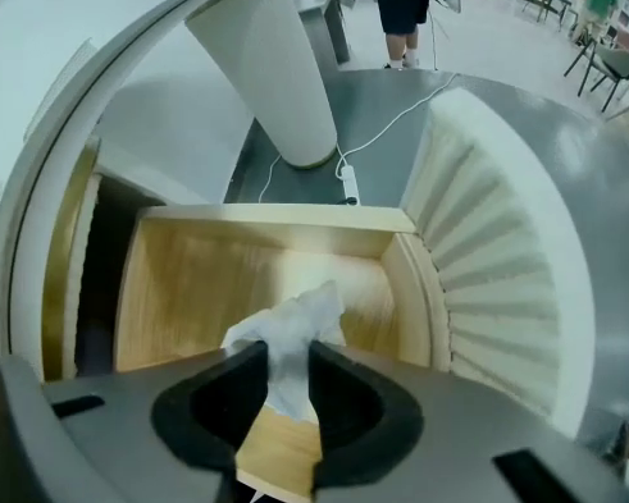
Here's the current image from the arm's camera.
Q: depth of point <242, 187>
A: Approx. 968 mm.
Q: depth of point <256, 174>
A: Approx. 955 mm.
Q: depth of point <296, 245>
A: Approx. 198 mm.
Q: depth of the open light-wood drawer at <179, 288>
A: Approx. 248 mm.
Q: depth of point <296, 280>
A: Approx. 222 mm.
